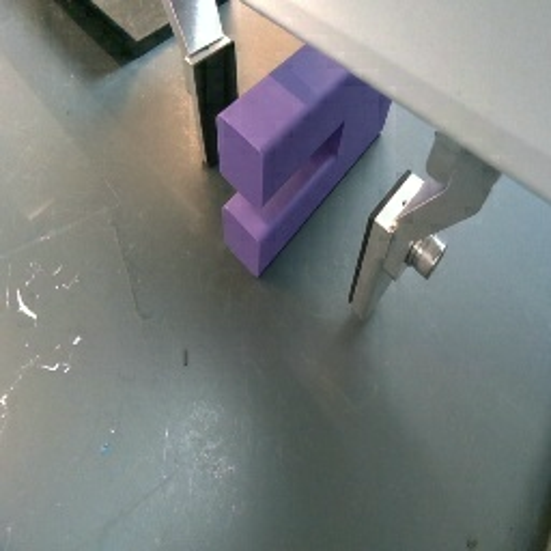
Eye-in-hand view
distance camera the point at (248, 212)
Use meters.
Depth: 0.130 m.
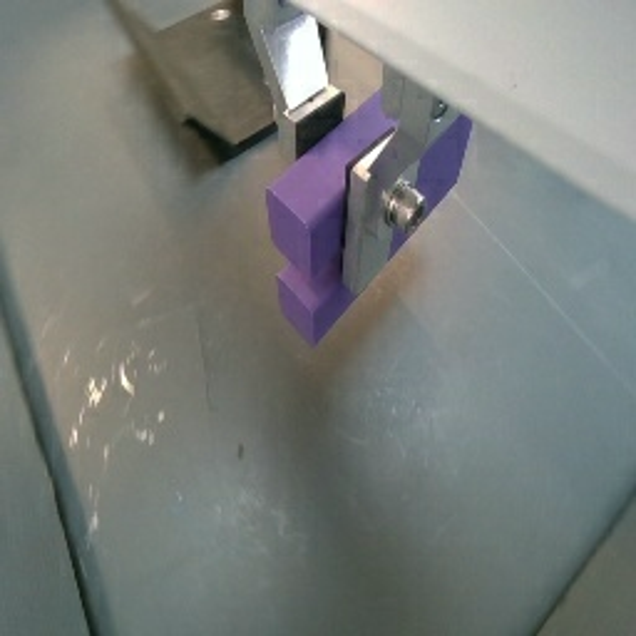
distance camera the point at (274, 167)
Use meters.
Depth: 0.256 m.
